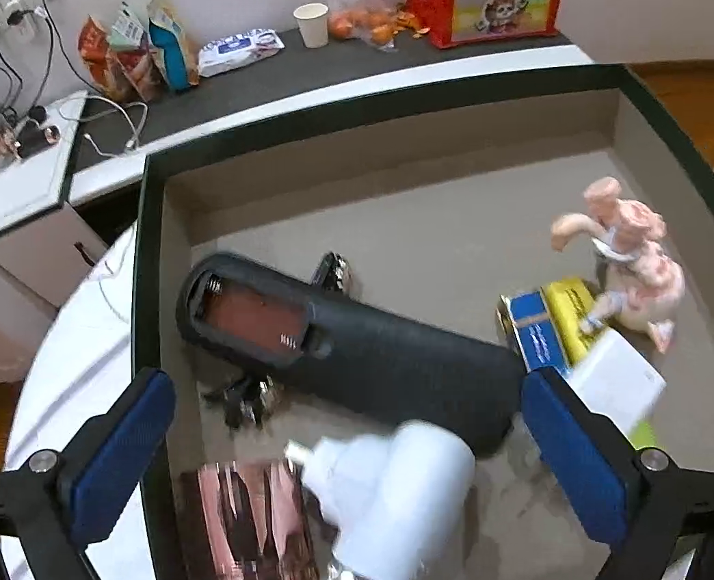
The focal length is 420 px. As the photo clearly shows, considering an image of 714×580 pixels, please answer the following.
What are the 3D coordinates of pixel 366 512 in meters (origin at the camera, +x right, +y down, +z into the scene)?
(0.003, 0.070, 0.120)

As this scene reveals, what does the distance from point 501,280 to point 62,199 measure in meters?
0.827

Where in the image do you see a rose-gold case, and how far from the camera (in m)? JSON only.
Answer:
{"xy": [253, 531], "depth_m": 0.124}

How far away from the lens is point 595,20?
102.6 centimetres

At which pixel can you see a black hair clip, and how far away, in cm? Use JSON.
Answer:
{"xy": [329, 269], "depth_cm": 19.7}

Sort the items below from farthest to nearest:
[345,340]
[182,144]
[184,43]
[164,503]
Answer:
[184,43] → [182,144] → [345,340] → [164,503]

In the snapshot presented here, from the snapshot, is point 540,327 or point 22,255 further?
point 22,255

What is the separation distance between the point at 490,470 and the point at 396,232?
0.127 metres

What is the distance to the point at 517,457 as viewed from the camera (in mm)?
164

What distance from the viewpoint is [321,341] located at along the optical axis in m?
0.165

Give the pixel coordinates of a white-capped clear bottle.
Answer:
(396, 497)

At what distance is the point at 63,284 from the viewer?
2.903ft

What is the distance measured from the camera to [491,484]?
6.33 inches

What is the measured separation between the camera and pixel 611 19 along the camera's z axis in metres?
1.030

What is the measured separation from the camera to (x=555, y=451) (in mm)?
91

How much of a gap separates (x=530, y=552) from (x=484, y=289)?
12.8cm

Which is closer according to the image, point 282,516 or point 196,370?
point 282,516

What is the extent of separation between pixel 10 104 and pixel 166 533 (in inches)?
46.08

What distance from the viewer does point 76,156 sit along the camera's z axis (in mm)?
743

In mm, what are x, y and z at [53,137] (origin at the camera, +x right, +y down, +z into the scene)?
(-674, -322, 709)

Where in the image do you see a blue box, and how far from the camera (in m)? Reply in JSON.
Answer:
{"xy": [539, 338], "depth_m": 0.171}
